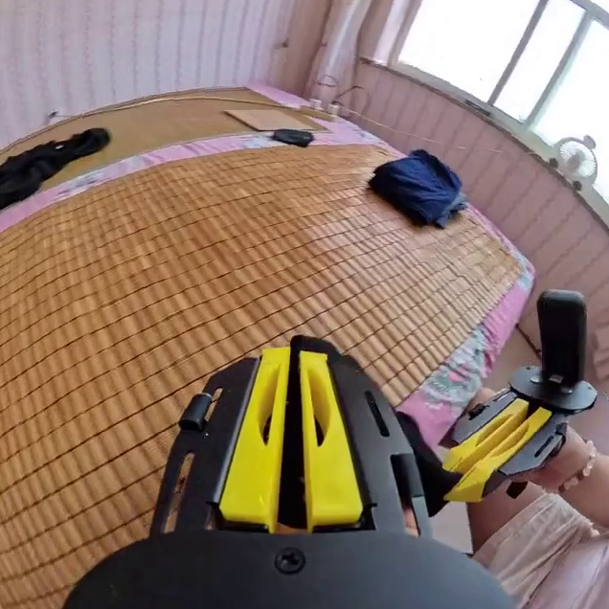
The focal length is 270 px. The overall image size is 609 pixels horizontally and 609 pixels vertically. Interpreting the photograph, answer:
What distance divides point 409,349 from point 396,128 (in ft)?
6.317

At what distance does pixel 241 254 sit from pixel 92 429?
0.448 metres

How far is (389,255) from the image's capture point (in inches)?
27.92

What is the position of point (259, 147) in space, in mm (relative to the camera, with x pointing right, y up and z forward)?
(-166, 611, 957)

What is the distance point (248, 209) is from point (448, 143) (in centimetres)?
164.8

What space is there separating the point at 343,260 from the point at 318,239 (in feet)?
0.283

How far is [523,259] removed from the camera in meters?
1.017

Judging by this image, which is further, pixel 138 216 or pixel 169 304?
pixel 138 216

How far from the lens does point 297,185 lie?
2.714 ft

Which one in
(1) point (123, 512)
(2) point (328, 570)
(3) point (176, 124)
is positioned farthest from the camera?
(3) point (176, 124)

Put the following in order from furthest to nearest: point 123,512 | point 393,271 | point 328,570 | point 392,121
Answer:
point 392,121 > point 393,271 > point 123,512 > point 328,570

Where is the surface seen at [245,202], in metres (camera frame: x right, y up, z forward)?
(-0.158, 0.282, 0.710)

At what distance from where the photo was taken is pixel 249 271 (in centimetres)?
56.3

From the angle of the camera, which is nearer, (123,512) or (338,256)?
(123,512)

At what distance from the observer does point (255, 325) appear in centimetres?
48.6

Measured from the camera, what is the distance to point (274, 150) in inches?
38.00

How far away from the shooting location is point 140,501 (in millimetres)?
260

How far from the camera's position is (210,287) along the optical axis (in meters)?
0.515

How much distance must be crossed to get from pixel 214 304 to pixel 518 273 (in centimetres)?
113.6

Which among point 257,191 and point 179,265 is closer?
point 179,265

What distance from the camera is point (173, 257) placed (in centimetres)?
54.1

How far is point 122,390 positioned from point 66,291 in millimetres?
272

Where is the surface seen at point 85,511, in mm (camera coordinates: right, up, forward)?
(-315, -277, 224)
